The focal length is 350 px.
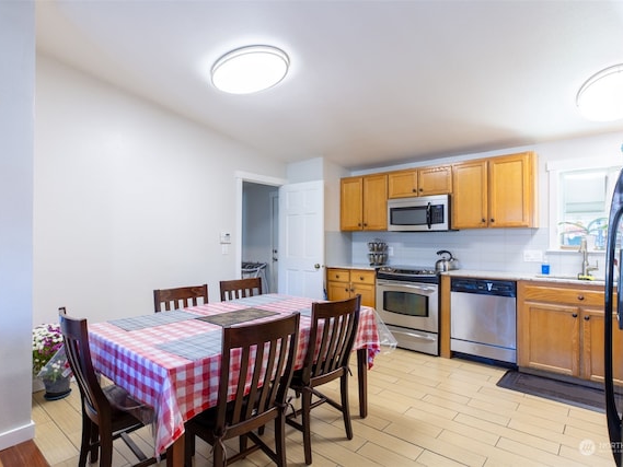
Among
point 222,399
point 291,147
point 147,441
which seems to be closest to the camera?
point 222,399

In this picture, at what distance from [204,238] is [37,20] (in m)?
2.28

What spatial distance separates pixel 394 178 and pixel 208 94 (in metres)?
2.36

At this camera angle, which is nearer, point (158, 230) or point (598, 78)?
point (598, 78)

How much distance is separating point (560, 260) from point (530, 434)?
1953mm

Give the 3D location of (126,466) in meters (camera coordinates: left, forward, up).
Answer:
(1.02, 1.91, -1.28)

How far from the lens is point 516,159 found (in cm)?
352

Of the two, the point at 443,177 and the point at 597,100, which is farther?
the point at 443,177

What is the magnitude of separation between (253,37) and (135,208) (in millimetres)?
1967

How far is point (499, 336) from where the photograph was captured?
3.34m

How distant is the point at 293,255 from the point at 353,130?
1765 millimetres

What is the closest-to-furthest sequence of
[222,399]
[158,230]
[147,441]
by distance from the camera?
[222,399], [147,441], [158,230]

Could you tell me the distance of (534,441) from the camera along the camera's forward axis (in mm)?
2163

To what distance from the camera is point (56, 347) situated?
8.47 feet

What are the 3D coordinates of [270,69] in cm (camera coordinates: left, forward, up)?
(31, 263, 124)

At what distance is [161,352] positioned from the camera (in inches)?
60.1

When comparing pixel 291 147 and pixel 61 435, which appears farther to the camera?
pixel 291 147

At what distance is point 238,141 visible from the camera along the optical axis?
14.0 feet

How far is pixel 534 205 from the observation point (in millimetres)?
3545

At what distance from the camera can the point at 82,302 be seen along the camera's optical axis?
303 cm

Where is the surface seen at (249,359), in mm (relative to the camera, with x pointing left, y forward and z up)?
(270, 1507, -544)

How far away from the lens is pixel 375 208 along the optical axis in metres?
4.53

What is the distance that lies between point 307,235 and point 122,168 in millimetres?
2178
